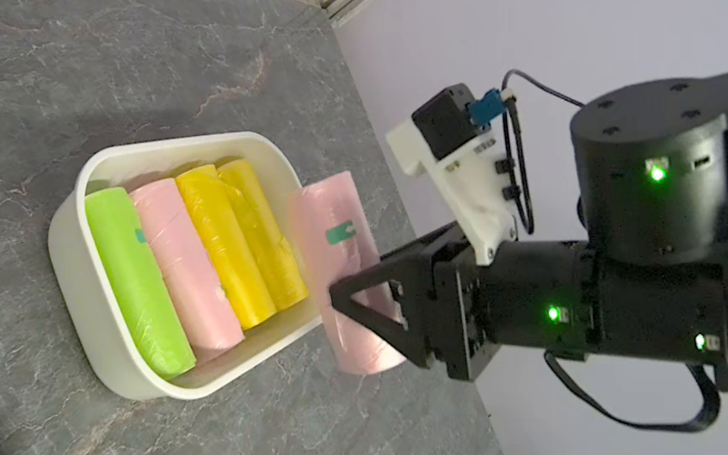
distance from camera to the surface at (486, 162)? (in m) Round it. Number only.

0.34

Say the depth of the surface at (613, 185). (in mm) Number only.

267

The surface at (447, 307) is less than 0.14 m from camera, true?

no

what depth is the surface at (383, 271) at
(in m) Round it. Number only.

0.35

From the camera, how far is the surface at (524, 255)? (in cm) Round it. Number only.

33

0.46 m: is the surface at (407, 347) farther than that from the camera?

no

